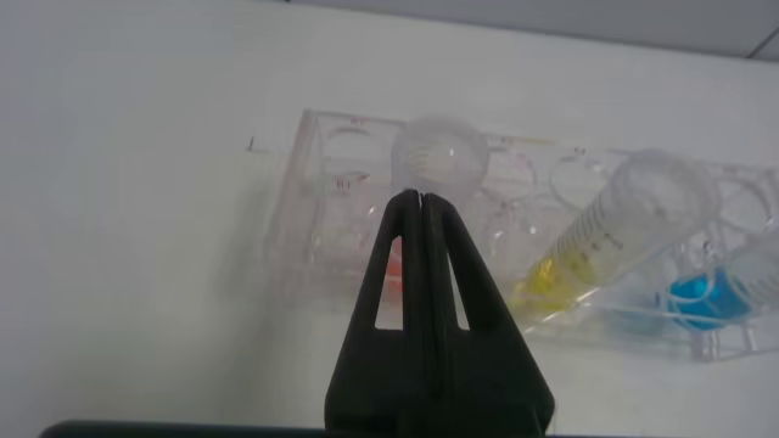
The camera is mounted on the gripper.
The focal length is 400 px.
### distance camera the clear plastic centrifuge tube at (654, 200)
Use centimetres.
12.0 centimetres

